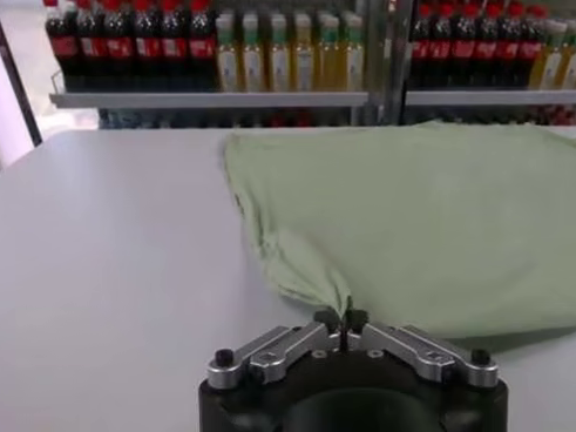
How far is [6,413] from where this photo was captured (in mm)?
240

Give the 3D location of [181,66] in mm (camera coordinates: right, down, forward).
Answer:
(-294, -416, 1103)

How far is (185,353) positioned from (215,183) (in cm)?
26.0

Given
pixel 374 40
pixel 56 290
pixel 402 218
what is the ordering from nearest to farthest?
1. pixel 56 290
2. pixel 402 218
3. pixel 374 40

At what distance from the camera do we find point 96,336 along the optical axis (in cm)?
29.0

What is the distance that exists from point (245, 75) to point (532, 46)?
860 mm

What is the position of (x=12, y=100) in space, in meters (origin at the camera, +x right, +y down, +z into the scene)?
(-1.160, -0.487, 1.722)

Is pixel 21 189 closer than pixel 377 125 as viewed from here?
Yes

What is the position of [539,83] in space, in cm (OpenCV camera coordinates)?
(79.7, -41.8, 115.5)

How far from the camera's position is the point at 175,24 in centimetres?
104.9

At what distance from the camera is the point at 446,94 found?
44.97 inches

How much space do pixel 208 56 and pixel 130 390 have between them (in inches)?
39.81

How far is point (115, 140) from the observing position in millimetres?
622

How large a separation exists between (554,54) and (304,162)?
1060 mm

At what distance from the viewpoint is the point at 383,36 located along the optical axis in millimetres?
1009

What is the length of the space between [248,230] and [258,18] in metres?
0.92

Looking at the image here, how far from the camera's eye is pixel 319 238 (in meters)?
0.38

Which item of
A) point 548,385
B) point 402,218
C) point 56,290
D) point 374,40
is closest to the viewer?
point 548,385

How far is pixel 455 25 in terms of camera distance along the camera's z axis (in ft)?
3.56

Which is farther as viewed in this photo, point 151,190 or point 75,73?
point 75,73

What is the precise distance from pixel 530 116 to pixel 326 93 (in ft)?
2.71

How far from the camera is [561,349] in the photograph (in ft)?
0.86

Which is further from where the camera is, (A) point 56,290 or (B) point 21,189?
(B) point 21,189
